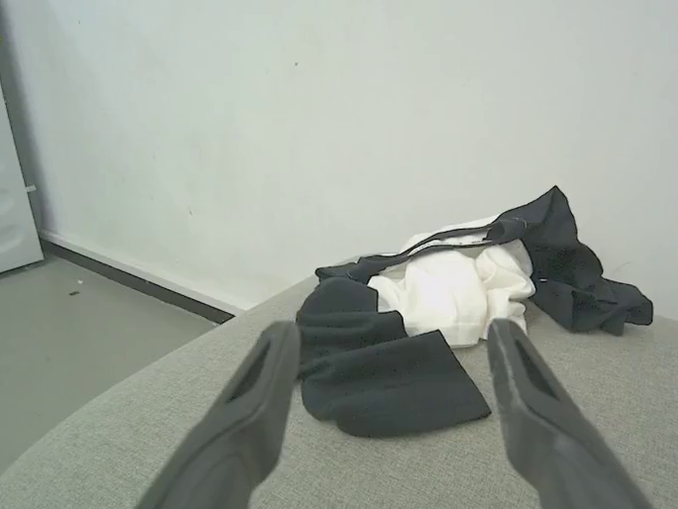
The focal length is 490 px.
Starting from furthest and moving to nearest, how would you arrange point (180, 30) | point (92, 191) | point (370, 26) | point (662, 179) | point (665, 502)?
point (92, 191), point (180, 30), point (370, 26), point (662, 179), point (665, 502)

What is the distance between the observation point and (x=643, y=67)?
52.5 centimetres

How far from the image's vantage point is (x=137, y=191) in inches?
47.44

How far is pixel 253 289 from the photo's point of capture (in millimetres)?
1085

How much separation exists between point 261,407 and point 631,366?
0.38 m

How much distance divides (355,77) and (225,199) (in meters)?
0.41

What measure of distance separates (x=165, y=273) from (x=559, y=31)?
40.68 inches

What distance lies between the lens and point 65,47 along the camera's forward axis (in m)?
1.17

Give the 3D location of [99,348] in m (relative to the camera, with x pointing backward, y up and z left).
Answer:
(-1.136, -0.206, 0.518)

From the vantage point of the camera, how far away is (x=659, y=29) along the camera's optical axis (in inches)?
19.89

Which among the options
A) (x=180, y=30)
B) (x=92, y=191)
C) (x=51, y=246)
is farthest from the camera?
(x=51, y=246)

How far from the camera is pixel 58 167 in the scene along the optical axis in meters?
1.38

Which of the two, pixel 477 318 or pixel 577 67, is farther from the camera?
pixel 577 67

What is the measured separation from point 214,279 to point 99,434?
80.7cm

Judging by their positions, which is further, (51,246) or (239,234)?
(51,246)

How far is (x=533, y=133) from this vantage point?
0.63 metres

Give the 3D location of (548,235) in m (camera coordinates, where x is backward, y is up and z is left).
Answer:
(-0.448, 0.018, -0.201)

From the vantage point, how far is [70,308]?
1313 millimetres

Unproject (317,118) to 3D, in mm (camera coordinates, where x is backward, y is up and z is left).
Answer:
(-830, 225, 35)

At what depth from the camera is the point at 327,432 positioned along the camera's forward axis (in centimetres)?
32.0

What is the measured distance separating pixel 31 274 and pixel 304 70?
111.8cm

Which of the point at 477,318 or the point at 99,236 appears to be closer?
the point at 477,318

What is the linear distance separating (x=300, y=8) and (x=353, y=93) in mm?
155
